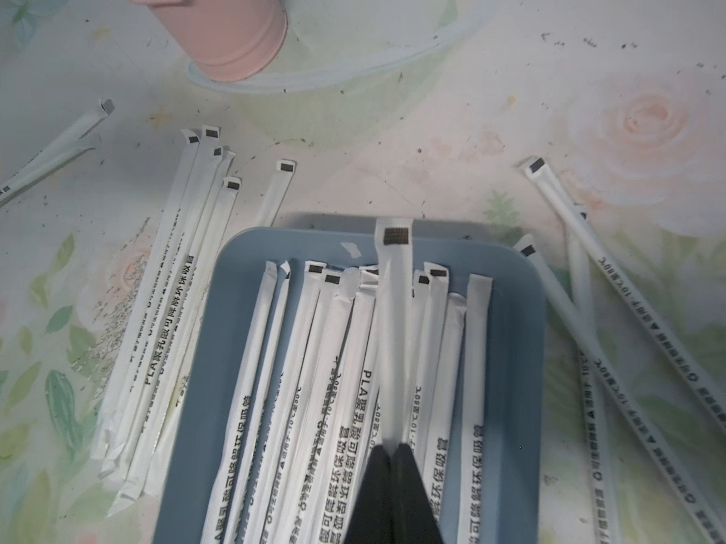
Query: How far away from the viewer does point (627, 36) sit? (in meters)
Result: 0.214 m
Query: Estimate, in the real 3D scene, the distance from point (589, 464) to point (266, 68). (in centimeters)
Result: 36.1 cm
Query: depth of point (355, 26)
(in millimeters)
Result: 269 mm
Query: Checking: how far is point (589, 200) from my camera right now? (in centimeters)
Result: 19.3 cm
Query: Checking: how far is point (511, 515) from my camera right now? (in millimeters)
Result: 157 mm
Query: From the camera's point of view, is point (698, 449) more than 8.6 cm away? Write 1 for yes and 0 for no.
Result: 1
